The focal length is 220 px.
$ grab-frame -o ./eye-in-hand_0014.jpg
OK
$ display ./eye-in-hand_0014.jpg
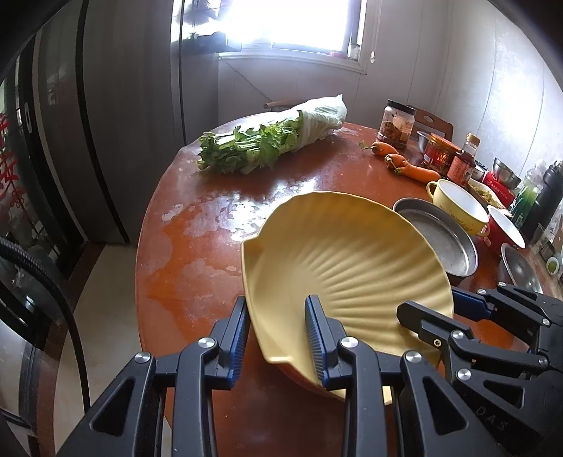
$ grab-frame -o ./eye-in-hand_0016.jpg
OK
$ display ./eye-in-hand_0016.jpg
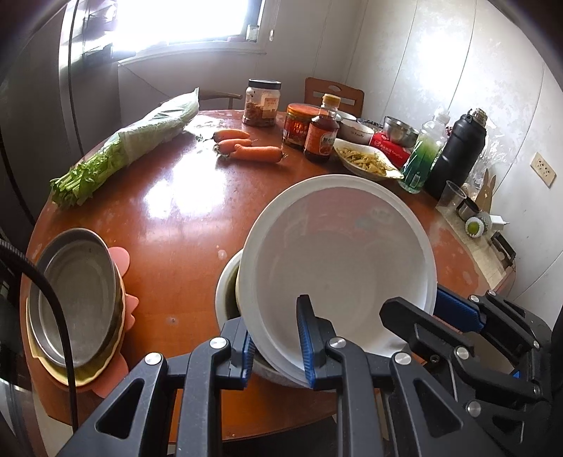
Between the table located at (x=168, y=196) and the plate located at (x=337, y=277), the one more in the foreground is the plate.
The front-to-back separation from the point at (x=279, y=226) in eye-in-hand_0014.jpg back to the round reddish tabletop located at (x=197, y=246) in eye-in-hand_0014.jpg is 37 mm.
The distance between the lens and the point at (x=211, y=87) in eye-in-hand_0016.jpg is 1032 mm.
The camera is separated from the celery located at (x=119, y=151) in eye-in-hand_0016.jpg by 286 mm.
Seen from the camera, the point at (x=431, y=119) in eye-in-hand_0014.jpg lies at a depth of 959 mm.
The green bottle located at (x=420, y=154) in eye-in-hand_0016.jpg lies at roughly 384 mm from the camera.
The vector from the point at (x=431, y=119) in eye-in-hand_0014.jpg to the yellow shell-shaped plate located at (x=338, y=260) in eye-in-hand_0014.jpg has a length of 1503 mm.
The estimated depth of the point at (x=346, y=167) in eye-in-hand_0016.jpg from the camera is 446 mm.
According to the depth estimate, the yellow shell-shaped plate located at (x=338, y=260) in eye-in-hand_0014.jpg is 158 mm from the camera.
